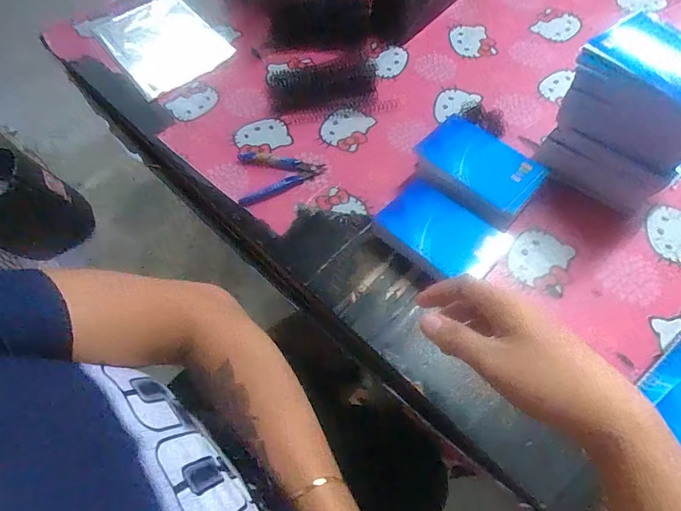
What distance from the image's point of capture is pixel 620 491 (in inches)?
7.60

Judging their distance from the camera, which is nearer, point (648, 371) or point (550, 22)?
point (648, 371)

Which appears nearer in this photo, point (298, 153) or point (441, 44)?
point (298, 153)

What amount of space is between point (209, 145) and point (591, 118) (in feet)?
1.634

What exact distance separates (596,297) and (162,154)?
2.000 ft

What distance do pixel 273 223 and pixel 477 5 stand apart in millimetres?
561

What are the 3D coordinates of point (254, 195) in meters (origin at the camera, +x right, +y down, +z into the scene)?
(-0.116, -0.081, 0.537)

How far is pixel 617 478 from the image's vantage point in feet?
0.636

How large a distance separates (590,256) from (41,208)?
67.21 inches

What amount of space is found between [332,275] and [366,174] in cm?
16.0

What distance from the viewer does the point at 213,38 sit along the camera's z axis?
716mm

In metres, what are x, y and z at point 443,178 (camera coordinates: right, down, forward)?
(0.118, -0.088, 0.458)

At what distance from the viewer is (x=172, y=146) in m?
0.591

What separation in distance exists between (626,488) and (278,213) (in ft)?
1.423

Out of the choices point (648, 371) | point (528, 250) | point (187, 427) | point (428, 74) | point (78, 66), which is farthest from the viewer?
point (78, 66)

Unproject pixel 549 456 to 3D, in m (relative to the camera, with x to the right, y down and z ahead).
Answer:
(0.195, 0.188, 0.373)

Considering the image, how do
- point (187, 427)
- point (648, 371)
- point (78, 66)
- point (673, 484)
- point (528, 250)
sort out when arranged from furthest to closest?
point (78, 66)
point (528, 250)
point (648, 371)
point (187, 427)
point (673, 484)

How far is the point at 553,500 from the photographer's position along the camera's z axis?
358 mm

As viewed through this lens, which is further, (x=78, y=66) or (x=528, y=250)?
(x=78, y=66)

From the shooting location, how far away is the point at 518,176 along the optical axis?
1.506ft

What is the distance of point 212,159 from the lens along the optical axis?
578mm

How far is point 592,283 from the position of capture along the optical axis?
0.453 meters

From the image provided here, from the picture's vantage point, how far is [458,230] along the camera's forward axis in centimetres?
45.1
